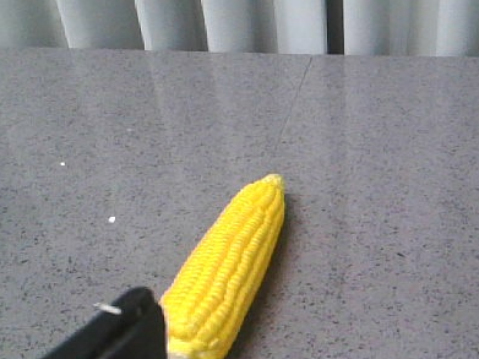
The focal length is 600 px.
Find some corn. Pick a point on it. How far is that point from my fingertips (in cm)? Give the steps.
Where the fingertips would meet: pixel (342, 326), depth ~ 11.7 cm
Corn: pixel (206, 303), depth ~ 34.3 cm
Forward = object depth - fingertip depth = 34.3 - 11.7 = 22.6 cm
Right of the fingertips ~ -7.1 cm
Down from the fingertips ~ 4.9 cm
Straight-line distance = sqrt(forward**2 + right**2 + down**2) = sqrt(22.6**2 + (-7.1)**2 + 4.9**2) = 24.2 cm
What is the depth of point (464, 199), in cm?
49.3
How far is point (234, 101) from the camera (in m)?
0.66
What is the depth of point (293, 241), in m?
0.46
